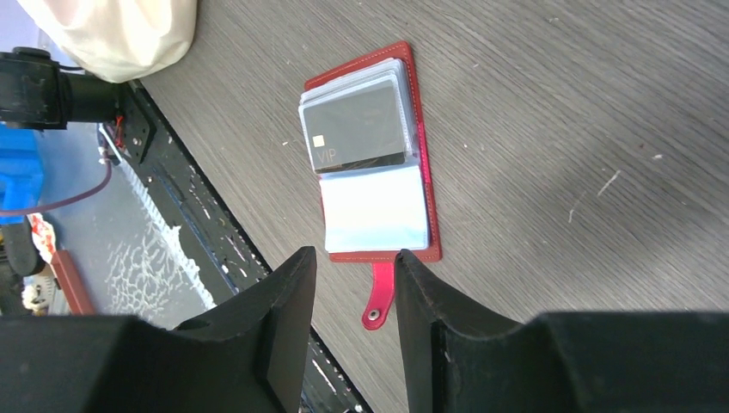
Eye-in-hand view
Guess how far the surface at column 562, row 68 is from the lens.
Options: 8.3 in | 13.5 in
8.3 in
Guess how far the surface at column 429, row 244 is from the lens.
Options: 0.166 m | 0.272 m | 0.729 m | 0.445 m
0.272 m
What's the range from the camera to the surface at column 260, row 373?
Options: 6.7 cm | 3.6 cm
6.7 cm
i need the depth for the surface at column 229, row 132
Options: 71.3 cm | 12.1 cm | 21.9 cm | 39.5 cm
39.5 cm
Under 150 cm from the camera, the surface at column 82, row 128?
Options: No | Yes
Yes
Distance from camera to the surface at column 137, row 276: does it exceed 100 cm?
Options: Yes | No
No
